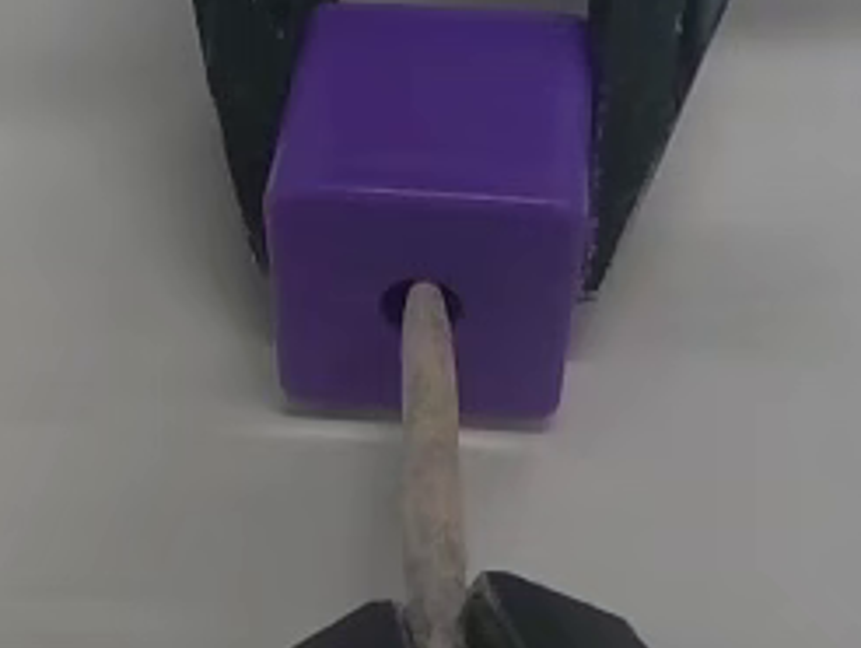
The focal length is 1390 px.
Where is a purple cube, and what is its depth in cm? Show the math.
Location: (425, 201)
Opposite edges: (267, 206), (589, 222)
Size in the image = sqrt((589 - 267)^2 + (222 - 206)^2) = 322 px
True size: about 2.8 cm
Depth = focal length * true size / size in the image = 1390 * 2.8 / 322 = 12.1 cm
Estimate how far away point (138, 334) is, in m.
0.147
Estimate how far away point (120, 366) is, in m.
0.145
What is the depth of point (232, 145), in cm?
13.9
